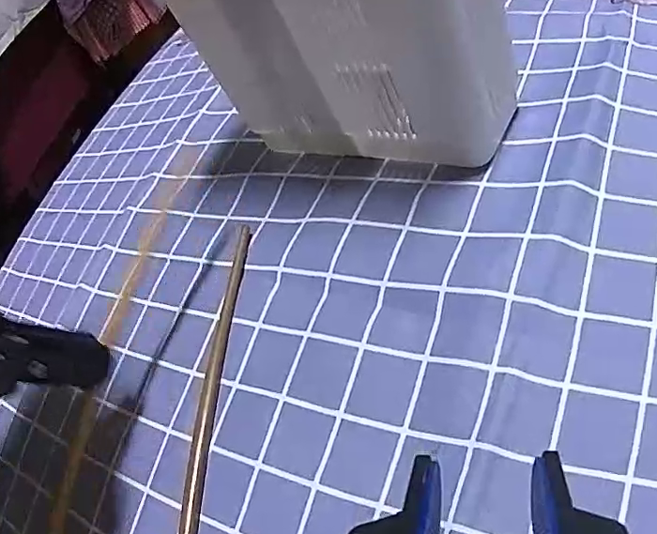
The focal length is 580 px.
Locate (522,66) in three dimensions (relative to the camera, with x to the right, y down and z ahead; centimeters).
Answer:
(9.5, -10.7, 27.7)

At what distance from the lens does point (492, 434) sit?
0.17 meters

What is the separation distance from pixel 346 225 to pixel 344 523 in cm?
12.7

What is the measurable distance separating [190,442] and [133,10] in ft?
4.21

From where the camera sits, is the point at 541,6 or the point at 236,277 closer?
the point at 236,277

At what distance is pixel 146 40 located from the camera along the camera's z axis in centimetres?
134.2

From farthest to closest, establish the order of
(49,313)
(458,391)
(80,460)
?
1. (49,313)
2. (80,460)
3. (458,391)

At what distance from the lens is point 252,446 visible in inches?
8.42

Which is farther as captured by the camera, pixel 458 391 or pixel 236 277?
pixel 236 277

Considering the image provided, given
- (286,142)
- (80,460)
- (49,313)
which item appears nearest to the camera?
(80,460)

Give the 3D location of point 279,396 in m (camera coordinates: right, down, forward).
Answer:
(-0.020, 0.049, 0.222)

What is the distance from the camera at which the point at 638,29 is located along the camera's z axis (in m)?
0.26

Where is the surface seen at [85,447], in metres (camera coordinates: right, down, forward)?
(-0.123, 0.081, 0.256)

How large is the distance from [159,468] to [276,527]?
66 mm

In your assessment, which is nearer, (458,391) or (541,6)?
(458,391)

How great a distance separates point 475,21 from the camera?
0.20 meters

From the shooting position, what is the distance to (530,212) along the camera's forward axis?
21.8cm

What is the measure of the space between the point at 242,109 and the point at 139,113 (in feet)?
0.62

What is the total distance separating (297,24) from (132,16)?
123.6 centimetres

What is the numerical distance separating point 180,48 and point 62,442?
1.161 ft

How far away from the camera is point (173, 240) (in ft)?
1.02

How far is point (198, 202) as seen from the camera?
1.051ft

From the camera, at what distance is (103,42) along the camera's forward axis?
1.28m
